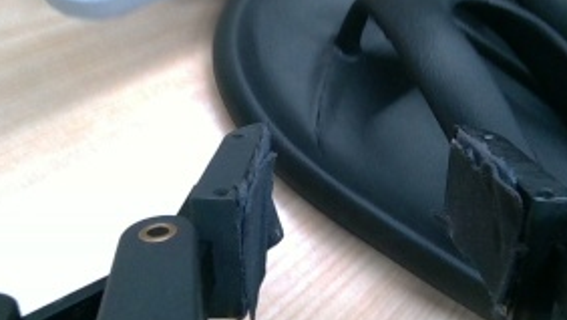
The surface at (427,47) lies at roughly 6.1 inches from the camera.
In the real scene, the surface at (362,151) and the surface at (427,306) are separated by 2.7 inches, point to point.
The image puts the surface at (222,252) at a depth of 3.1 inches.
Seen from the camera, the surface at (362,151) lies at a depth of 7.1 inches.
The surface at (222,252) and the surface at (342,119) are 4.6 inches apart.
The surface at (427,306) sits 6.9 inches from the camera.
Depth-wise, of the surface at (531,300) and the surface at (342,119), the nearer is the surface at (531,300).
